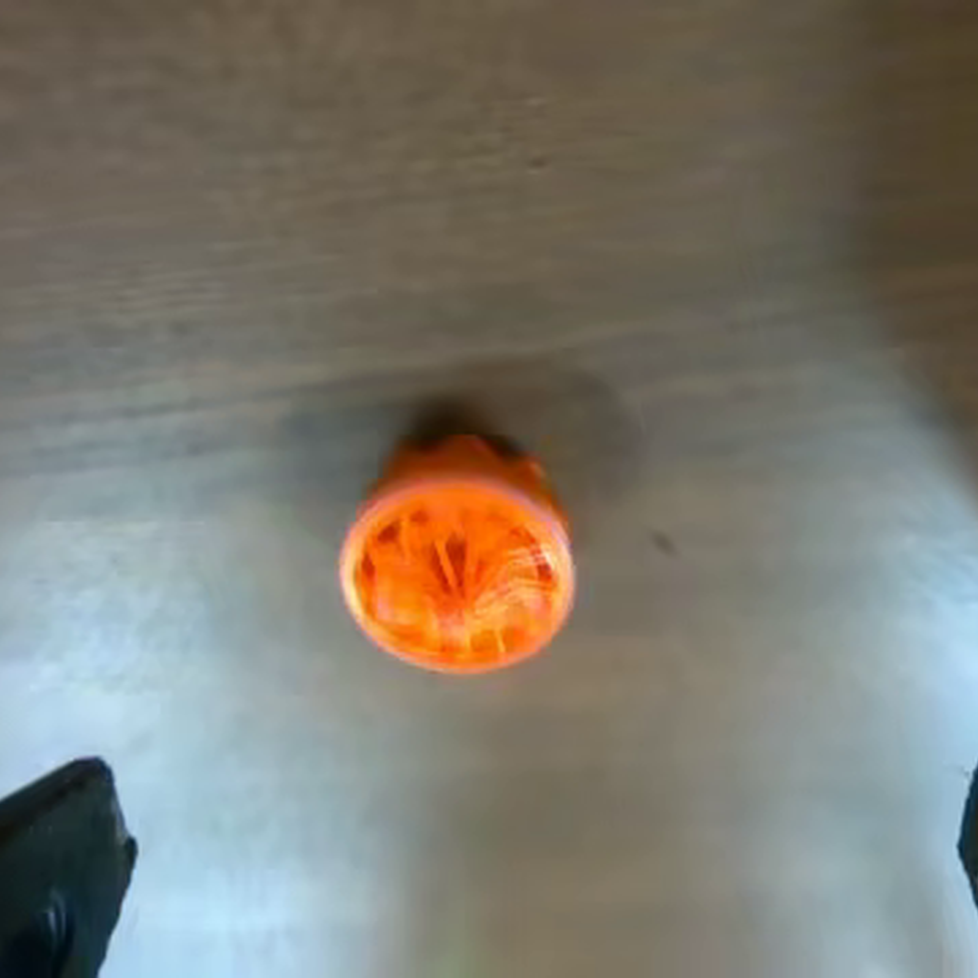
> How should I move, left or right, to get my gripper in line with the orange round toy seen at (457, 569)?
left
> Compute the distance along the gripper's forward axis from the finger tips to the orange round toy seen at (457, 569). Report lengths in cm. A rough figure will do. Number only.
10
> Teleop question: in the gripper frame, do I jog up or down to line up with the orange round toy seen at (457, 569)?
down
